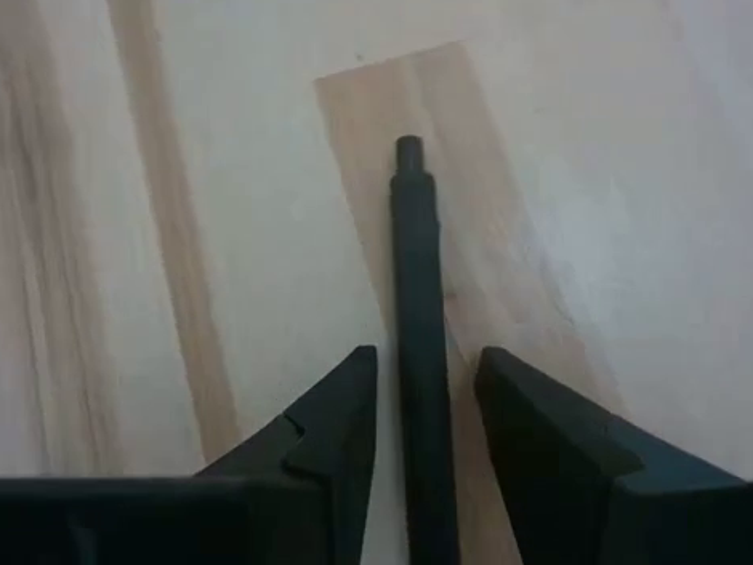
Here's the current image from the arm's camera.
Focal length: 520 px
Prompt: To line the hand up with the black pen, how far left or right, and how far up or down, in millimeters?
Response: Slide 3 millimetres left and 17 millimetres up.

Prompt: What's the distance from my viewpoint to the black pen, in millimeters?
Response: Roughly 95 millimetres from the viewpoint.

